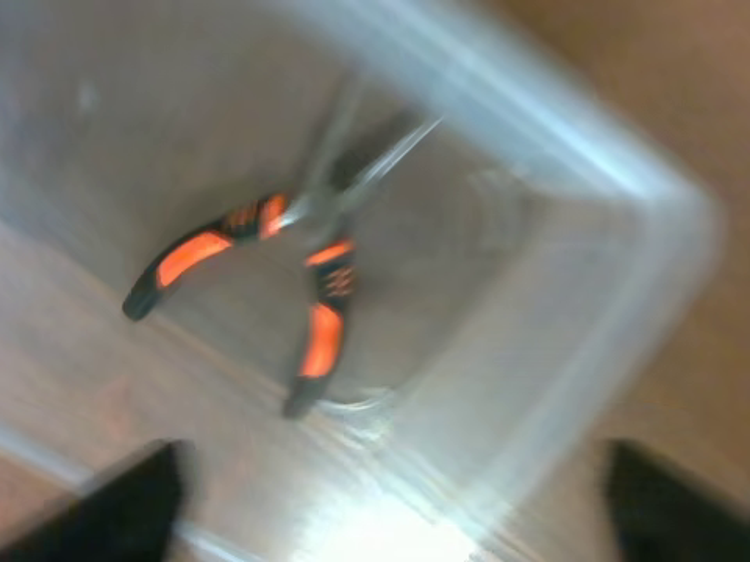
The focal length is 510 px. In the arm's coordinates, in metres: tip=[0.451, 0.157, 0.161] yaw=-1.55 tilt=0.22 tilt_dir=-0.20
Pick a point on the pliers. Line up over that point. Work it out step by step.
Pliers: at (342, 172)
Going straight down, the gripper lands at: (374, 281)
Offset right in the picture ~ -0.015 m
Offset up in the picture ~ 0.053 m
Picture right, in the arm's axes = (cos(yaw), sin(yaw)) = (cos(-1.55), sin(-1.55)) = (0.021, -1.000)
Picture up, in the arm's axes = (-sin(yaw), cos(yaw)) = (1.000, 0.021)
Move = offset right * picture right + offset up * picture up = -0.015 * (0.021, -1.000) + 0.053 * (1.000, 0.021) = (0.053, 0.016) m
New position = tip + move = (0.451, 0.157) + (0.053, 0.016) = (0.504, 0.173) m
Distance to move = sqrt(0.053**2 + 0.016**2) = 0.055 m
Lined up to begin with (within 0.02 m)? 0.055 >= 0.02, so no
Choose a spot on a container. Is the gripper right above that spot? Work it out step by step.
Container: at (103, 119)
Going straight down, the gripper lands at: (374, 281)
Offset right in the picture ~ -0.124 m
Offset up in the picture ~ 0.077 m
Picture right, in the arm's axes = (cos(yaw), sin(yaw)) = (cos(-1.55), sin(-1.55)) = (0.021, -1.000)
Picture up, in the arm's axes = (-sin(yaw), cos(yaw)) = (1.000, 0.021)
Move = offset right * picture right + offset up * picture up = -0.124 * (0.021, -1.000) + 0.077 * (1.000, 0.021) = (0.074, 0.126) m
New position = tip + move = (0.451, 0.157) + (0.074, 0.126) = (0.525, 0.283) m
Distance to move = sqrt(0.074**2 + 0.126**2) = 0.146 m
Lined up (within 0.02 m)? 0.146 >= 0.02, so no
